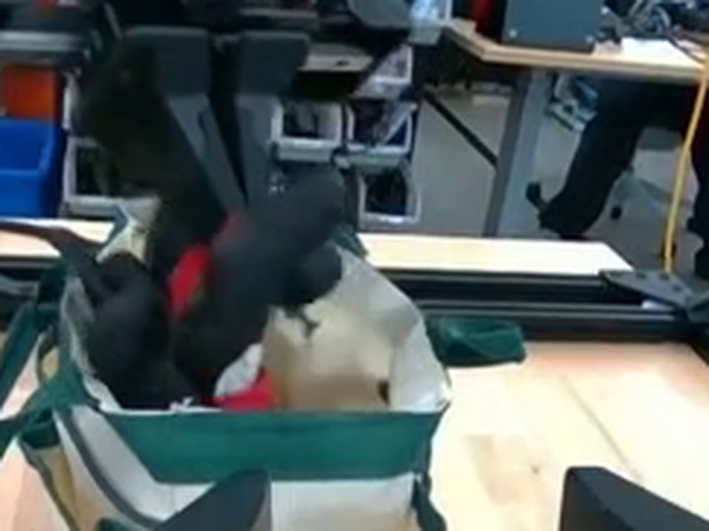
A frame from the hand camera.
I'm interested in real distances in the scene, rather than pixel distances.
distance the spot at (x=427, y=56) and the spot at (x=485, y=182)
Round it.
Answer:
about 1.2 m
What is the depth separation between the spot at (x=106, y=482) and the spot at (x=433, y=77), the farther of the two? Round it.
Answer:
about 2.1 m
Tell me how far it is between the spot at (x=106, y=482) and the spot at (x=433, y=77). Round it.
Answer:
about 2.1 m
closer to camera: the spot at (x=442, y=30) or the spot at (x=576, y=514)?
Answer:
the spot at (x=576, y=514)
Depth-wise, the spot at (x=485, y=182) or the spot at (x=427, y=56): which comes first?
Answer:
the spot at (x=427, y=56)
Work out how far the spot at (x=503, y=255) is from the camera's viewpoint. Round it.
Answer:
about 0.8 m
